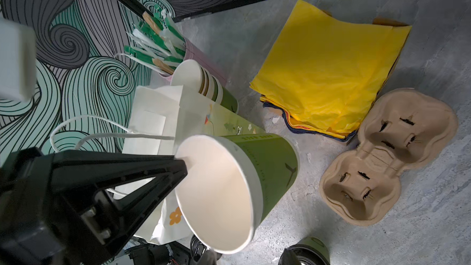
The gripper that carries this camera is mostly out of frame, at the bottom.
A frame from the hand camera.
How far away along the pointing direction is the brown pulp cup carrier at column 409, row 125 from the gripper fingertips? 0.235 m.
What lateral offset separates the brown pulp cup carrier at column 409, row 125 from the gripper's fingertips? 0.277 m right.
